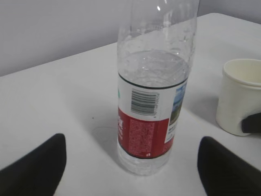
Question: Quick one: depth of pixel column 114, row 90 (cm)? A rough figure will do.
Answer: 36

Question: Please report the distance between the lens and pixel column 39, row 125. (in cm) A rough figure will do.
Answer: 28

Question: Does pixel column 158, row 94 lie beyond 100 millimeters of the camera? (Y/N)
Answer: Y

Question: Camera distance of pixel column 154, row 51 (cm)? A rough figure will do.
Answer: 15

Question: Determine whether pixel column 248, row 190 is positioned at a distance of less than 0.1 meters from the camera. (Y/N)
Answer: Y

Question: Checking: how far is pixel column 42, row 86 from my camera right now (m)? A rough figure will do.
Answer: 0.36

